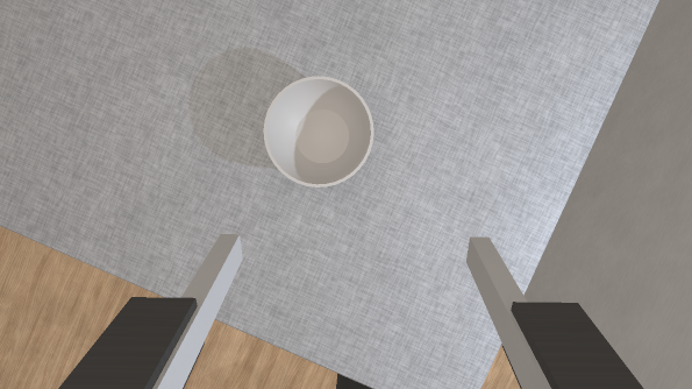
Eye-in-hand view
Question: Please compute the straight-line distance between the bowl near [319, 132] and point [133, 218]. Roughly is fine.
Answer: 0.23 meters

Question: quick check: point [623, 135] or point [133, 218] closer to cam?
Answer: point [133, 218]

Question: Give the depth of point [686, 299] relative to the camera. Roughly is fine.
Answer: 0.50 meters

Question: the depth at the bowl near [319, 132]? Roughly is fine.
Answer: 0.43 meters

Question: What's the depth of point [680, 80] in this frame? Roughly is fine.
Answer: 0.68 meters

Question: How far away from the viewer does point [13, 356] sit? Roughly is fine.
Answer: 1.22 meters

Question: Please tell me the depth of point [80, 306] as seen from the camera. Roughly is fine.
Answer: 1.21 meters

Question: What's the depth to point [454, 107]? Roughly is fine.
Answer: 0.42 meters

